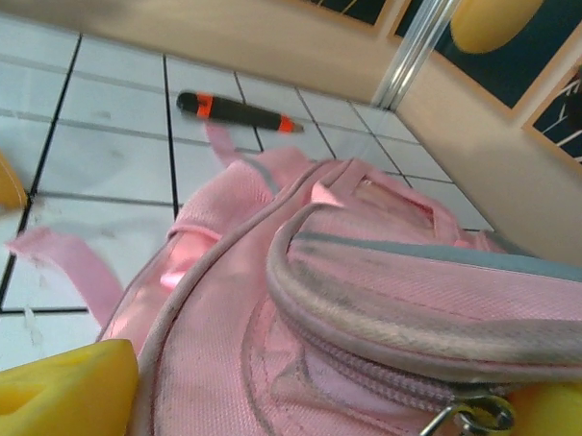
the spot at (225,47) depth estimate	61 centimetres.
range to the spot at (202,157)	38 centimetres.
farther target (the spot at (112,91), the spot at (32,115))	The spot at (112,91).
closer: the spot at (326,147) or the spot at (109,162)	The spot at (109,162).
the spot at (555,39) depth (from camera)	48 centimetres.
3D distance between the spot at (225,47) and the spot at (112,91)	26 centimetres.
